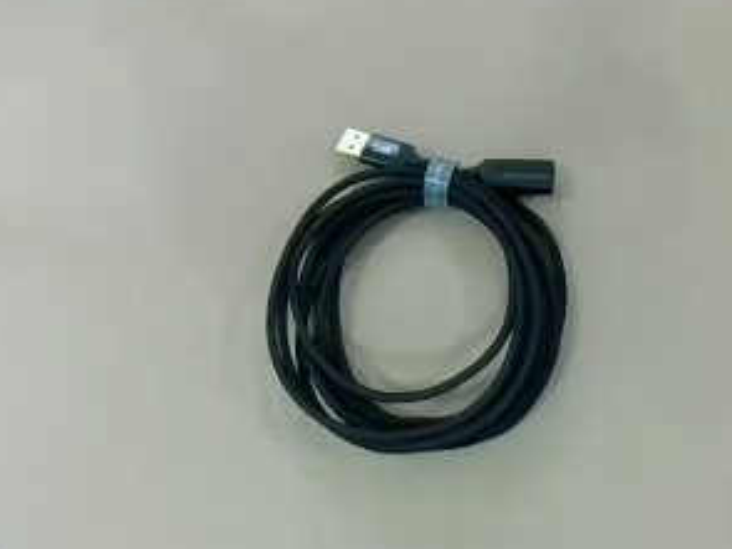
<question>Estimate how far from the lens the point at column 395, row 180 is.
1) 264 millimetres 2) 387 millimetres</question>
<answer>2)</answer>
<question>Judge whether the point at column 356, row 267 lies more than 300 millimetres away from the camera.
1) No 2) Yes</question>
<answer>2)</answer>
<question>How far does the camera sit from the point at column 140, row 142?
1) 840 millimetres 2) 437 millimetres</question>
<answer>2)</answer>
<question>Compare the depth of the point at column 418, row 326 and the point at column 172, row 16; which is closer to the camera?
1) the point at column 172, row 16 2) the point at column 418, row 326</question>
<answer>2)</answer>
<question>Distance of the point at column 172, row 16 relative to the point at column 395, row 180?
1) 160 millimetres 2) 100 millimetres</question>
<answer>1)</answer>
